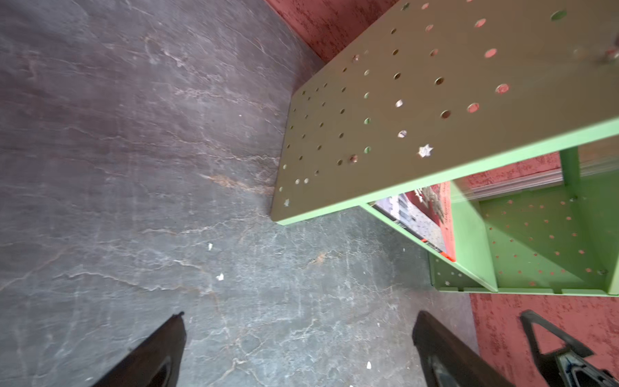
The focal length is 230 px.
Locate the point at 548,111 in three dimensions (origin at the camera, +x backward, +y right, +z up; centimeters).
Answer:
(-11.9, 11.8, 3.8)

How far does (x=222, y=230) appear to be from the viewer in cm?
23.1

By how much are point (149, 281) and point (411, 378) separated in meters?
0.459

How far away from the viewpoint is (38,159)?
15.0cm

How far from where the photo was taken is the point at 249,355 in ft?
0.728

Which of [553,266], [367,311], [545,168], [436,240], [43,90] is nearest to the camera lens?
[43,90]

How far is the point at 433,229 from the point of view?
0.279 metres

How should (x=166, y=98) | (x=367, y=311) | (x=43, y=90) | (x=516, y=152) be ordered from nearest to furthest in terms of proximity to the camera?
1. (x=516, y=152)
2. (x=43, y=90)
3. (x=166, y=98)
4. (x=367, y=311)

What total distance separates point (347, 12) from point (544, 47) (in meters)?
0.363

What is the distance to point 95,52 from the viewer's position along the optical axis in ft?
0.615

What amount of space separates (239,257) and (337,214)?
0.182 metres

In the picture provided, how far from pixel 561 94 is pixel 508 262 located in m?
0.528

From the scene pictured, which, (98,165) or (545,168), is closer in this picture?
(98,165)

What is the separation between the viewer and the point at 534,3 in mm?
144

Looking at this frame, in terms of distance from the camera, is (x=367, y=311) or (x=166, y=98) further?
(x=367, y=311)

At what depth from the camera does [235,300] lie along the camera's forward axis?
0.224m

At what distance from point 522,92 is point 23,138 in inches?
12.11

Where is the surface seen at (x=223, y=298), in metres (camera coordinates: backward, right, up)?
(-0.216, -0.082, -0.093)

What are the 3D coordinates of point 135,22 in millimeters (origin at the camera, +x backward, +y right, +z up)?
(-217, -168, 154)

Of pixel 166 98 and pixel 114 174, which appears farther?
pixel 166 98

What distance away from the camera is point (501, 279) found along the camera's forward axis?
0.510 meters

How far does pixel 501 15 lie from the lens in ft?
0.513

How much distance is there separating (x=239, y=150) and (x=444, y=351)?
247 mm
